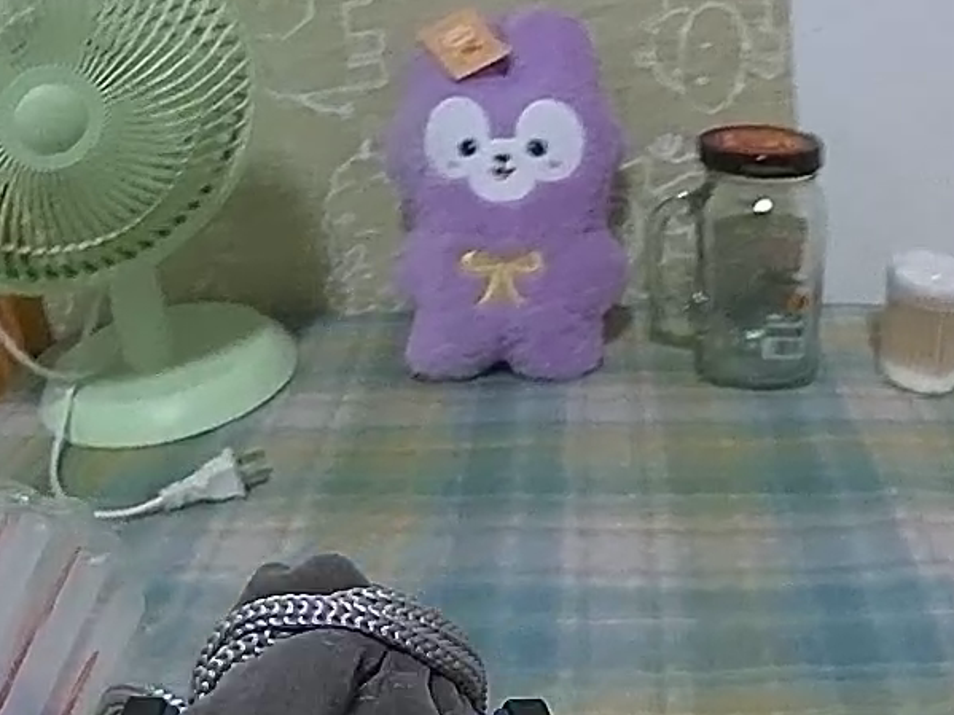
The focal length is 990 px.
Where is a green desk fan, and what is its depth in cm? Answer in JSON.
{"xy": [43, 91], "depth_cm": 42.1}
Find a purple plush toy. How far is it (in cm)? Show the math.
Location: (504, 163)
Edge pixels: (403, 200), (610, 190)
Apparent size = sqrt((610 - 403)**2 + (200 - 190)**2) = 207 px
True size ~ 12.0 cm
Distance from the camera = focal length * true size / apparent size = 990 * 12.0 / 207 = 57.4 cm
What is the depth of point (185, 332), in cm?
64.8
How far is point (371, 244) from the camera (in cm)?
65.7
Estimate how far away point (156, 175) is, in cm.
47.3
